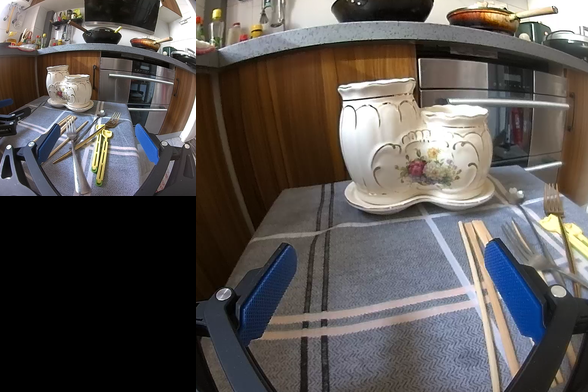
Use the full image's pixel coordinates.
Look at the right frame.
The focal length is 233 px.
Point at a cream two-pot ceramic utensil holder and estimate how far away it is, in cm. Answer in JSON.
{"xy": [413, 148], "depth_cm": 23.3}
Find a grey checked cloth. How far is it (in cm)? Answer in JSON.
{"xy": [375, 269], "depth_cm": 19.6}
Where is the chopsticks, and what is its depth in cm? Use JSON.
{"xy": [491, 294], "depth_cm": 15.5}
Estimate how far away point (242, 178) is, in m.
0.486
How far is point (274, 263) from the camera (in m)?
0.086
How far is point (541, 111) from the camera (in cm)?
62.4
